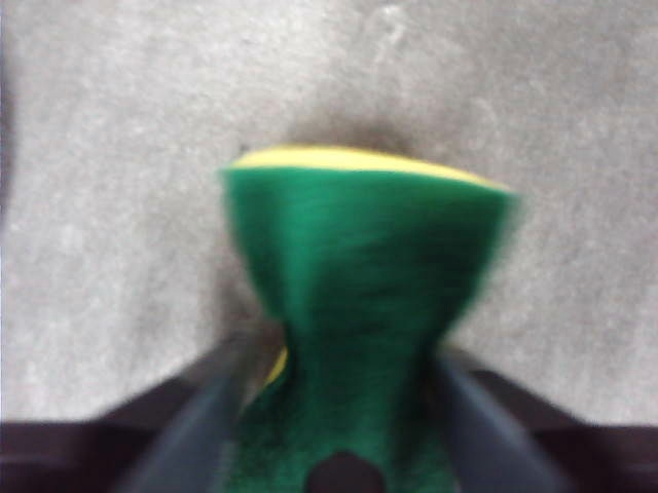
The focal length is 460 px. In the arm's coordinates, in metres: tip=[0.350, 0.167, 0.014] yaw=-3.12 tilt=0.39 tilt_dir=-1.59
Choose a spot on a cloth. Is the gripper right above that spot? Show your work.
Cloth: pixel (365, 309)
Spot straight below the gripper: (336, 332)
Error right in the image ≈ 0.007 m
Error up in the image ≈ 0.010 m
Image right, in the arm's axes = (cos(yaw), sin(yaw)) = (cos(-3.12), sin(-3.12)) = (-1.000, -0.022)
Image up, in the arm's axes = (-sin(yaw), cos(yaw)) = (0.022, -1.000)
Move = error right × image right + error up × image up = 0.007 × (-1.000, -0.022) + 0.010 × (0.022, -1.000) = (-0.007, -0.010) m
New position = tip + move = (0.350, 0.167) + (-0.007, -0.010) = (0.343, 0.157) m
Length of the move = √((-0.007)² + (-0.010)²) = 0.012 m
Lined up (within 0.02 m)? 0.012 < 0.02, so yes
